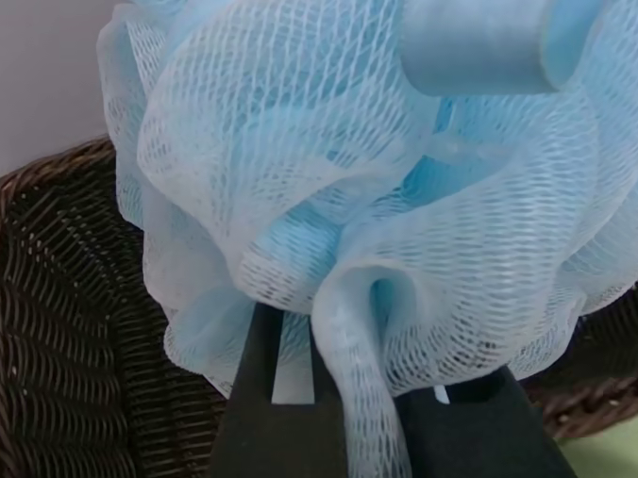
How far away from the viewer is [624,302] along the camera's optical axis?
11.03 inches

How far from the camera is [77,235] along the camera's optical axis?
1.035 ft

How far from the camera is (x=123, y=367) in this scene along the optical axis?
331 millimetres

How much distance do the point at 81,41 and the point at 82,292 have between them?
5.41 inches

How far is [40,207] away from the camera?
11.63 inches

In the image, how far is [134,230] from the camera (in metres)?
0.33

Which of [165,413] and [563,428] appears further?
[165,413]

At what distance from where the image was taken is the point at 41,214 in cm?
29.6

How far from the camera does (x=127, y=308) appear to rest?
0.35m

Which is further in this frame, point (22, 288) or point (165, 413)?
point (165, 413)

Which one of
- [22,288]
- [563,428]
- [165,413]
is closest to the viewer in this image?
[563,428]

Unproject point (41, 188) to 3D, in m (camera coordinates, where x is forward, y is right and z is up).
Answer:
(0.291, -0.135, 0.025)

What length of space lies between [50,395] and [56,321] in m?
0.04

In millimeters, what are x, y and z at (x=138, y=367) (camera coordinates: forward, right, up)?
(332, -100, -71)

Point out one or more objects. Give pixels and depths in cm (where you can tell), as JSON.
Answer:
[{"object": "basket", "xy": [65, 421], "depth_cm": 26.4}, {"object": "pouf", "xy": [395, 140]}]

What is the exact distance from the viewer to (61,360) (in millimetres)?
284

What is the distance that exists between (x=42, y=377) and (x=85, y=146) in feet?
0.37

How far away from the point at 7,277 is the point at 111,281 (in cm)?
8.1
